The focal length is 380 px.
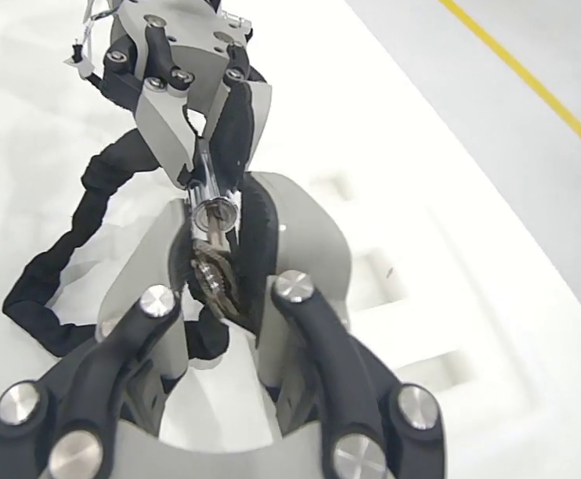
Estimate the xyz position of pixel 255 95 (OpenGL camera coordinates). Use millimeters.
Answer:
(-18, 68, -174)

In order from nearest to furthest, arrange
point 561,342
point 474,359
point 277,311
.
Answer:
point 277,311, point 474,359, point 561,342

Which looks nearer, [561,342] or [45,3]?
[561,342]

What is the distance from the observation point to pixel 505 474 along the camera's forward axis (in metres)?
0.314

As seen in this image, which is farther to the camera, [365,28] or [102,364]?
[365,28]

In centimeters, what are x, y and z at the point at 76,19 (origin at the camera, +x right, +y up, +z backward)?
(-28.1, 28.7, -42.5)

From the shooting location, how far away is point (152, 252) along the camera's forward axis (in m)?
0.099

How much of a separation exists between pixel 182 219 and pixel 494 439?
0.952 feet

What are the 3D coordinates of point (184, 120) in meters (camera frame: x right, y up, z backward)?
(-0.047, 0.051, -0.155)

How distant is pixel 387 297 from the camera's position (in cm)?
33.2

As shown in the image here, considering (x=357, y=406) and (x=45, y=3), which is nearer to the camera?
(x=357, y=406)

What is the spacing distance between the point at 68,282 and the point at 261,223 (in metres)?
0.261

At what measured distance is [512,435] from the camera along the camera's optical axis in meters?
0.293

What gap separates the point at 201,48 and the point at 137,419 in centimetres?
17.3

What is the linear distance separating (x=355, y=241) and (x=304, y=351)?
262 millimetres

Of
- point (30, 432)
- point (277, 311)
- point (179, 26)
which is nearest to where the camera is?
point (30, 432)

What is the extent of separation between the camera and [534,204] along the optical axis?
138.0 centimetres

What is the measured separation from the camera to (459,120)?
150.3cm

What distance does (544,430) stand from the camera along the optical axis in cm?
33.7

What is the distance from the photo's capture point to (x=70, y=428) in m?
0.060

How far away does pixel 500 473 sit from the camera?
31.4cm

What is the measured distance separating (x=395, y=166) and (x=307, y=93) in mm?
152

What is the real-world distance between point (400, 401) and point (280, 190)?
0.200ft
